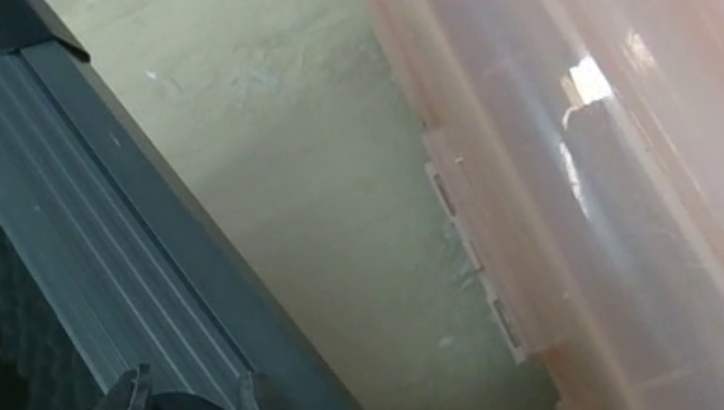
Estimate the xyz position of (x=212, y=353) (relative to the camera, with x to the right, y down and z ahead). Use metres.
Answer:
(-0.030, 0.029, 0.158)

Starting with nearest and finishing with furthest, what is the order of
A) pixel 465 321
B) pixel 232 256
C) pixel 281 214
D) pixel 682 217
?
pixel 682 217, pixel 232 256, pixel 465 321, pixel 281 214

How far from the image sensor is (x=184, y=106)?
0.417m

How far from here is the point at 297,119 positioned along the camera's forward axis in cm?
40.0

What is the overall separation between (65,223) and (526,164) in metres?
0.097

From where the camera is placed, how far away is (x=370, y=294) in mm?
370

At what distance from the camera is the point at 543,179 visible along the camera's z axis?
158 millimetres

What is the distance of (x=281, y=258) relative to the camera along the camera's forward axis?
15.12 inches

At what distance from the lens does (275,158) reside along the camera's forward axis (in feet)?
1.303

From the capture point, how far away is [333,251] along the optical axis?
0.379 m

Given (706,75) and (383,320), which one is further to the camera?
(383,320)

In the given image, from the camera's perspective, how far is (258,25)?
0.417 metres

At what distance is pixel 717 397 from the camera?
5.49 inches

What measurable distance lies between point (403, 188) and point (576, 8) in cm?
22.4

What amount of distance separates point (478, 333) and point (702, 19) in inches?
8.68

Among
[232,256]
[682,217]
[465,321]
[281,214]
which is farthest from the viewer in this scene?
[281,214]

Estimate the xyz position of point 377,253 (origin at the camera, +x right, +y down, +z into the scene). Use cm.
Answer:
(0.5, 2.2, 37.3)

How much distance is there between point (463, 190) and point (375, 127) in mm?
148

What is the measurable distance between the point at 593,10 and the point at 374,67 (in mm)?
245

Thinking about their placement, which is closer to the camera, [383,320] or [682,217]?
[682,217]

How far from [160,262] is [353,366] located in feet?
0.679

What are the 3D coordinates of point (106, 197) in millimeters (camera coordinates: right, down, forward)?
(-58, -2, 177)
